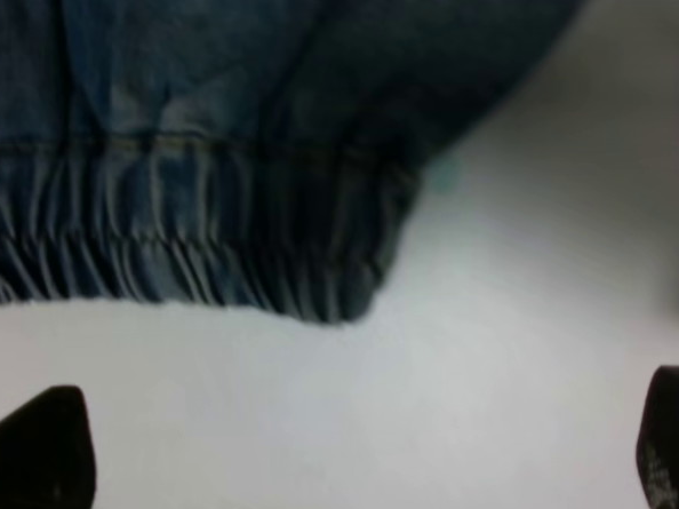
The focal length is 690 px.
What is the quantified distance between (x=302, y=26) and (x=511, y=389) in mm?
97

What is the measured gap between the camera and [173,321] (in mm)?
192

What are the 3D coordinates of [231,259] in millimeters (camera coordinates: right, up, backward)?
(-26, -1, -169)

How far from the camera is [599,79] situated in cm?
14.4

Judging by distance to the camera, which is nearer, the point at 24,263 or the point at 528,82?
the point at 528,82

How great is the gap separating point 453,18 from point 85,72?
0.297ft

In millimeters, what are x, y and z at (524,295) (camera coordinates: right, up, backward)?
(42, -9, -159)

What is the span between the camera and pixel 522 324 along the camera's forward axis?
0.161 metres

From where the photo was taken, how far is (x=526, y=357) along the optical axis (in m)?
0.163

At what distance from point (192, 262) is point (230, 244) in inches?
0.48

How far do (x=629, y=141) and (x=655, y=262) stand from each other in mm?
26

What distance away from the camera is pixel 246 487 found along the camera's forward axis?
0.198m

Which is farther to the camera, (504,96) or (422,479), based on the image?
(422,479)

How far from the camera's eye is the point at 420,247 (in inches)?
6.48

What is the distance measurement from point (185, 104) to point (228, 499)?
11.2cm

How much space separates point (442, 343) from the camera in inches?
6.63

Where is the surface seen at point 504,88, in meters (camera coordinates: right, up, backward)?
(0.035, 0.035, -0.149)

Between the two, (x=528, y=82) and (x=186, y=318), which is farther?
(x=186, y=318)

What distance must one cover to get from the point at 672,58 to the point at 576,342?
2.46 inches

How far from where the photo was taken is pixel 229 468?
0.198 meters

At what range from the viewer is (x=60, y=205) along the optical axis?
0.178 m
